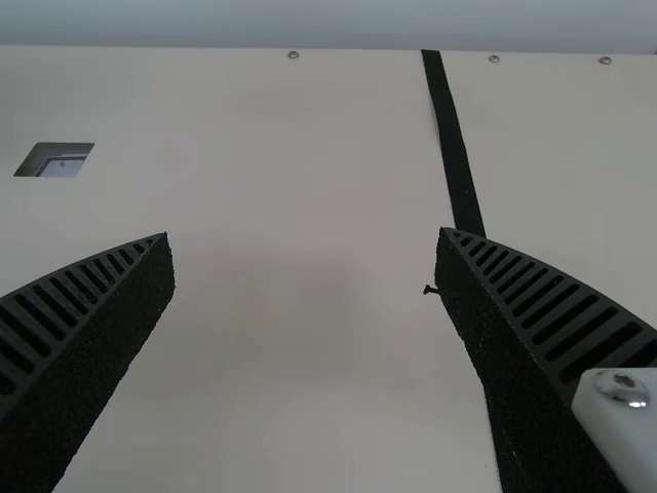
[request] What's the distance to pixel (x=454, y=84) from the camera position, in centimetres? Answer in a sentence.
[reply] Pixel (x=454, y=84) has a depth from the camera of 47.6 centimetres.
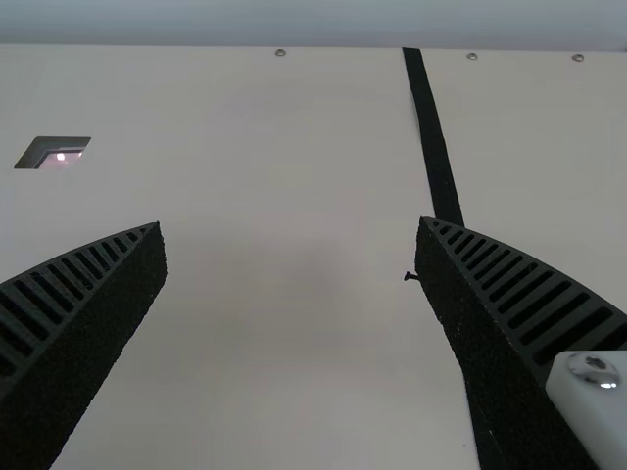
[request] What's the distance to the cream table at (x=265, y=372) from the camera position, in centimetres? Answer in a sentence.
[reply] The cream table at (x=265, y=372) has a depth from the camera of 26.4 centimetres.
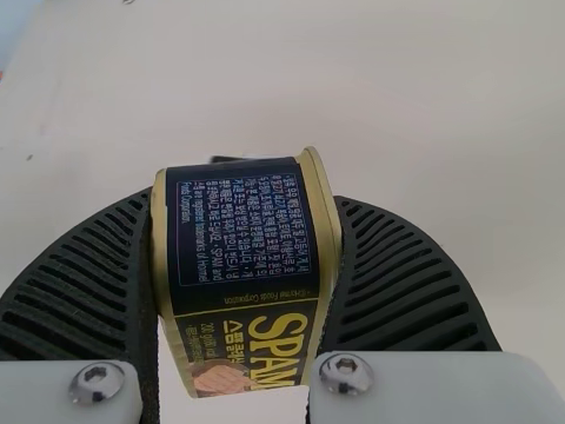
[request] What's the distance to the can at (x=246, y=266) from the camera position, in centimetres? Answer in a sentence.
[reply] The can at (x=246, y=266) has a depth from the camera of 10.8 centimetres.
